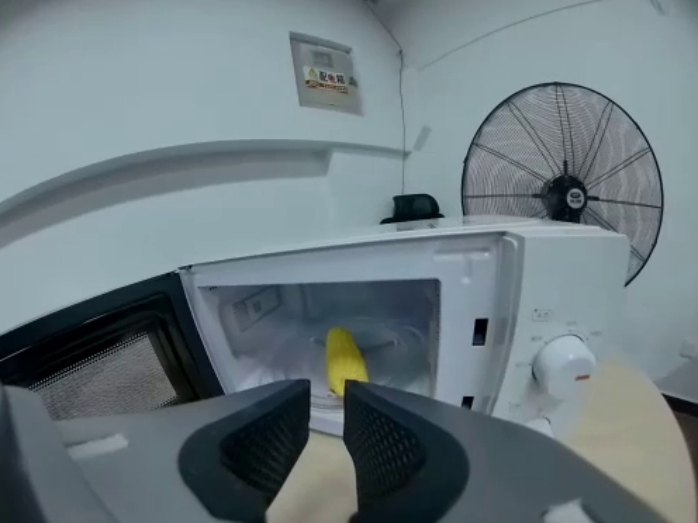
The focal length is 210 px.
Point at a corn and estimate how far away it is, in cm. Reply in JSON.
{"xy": [344, 359], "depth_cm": 26.3}
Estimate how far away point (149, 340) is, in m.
0.217
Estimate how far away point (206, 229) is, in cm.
93.4
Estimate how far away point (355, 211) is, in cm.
123.7
